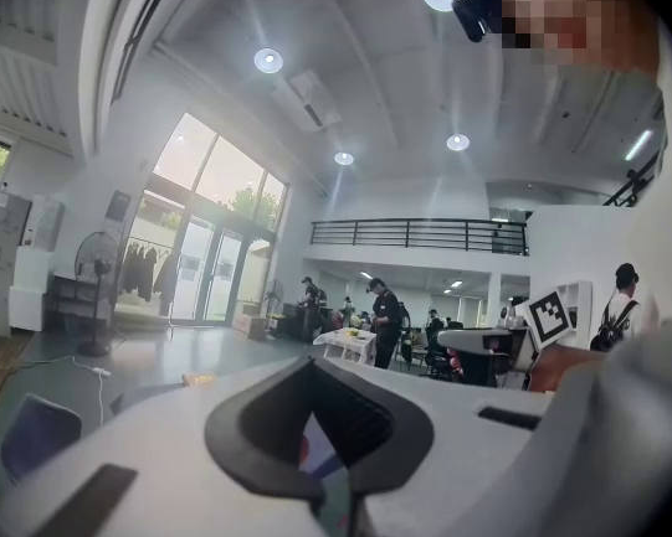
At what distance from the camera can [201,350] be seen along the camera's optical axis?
238.6 cm

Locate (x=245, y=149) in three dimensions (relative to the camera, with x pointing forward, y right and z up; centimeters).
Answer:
(384.8, -217.6, 299.6)

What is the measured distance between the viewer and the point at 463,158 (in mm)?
4000

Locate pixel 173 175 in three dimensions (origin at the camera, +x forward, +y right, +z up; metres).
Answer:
(2.505, -2.974, 1.770)

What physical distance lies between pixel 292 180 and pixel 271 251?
2262 mm

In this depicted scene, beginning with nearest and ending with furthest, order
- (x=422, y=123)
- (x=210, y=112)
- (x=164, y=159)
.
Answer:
1. (x=164, y=159)
2. (x=210, y=112)
3. (x=422, y=123)

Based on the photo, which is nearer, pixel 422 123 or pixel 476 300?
pixel 422 123

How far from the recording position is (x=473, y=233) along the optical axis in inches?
163.72

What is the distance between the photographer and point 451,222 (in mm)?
4415

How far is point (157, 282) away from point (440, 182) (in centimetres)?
699.8

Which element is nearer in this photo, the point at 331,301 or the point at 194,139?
the point at 194,139

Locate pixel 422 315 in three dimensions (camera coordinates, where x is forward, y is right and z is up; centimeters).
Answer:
(793.7, 385.9, -206.4)

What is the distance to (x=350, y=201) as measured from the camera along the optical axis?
5.696 meters

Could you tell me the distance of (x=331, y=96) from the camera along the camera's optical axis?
296.6 cm

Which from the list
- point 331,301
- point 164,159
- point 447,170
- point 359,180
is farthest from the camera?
point 331,301

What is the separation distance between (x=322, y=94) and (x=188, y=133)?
9.181ft

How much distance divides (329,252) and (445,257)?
10.182 ft

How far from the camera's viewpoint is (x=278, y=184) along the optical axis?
16.724 ft

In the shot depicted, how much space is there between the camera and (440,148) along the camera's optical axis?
3.950 m

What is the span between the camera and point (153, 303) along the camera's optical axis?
94.59 inches

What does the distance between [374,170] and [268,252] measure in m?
3.903

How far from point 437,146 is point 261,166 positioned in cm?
456.2

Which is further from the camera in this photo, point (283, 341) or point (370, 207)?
point (370, 207)
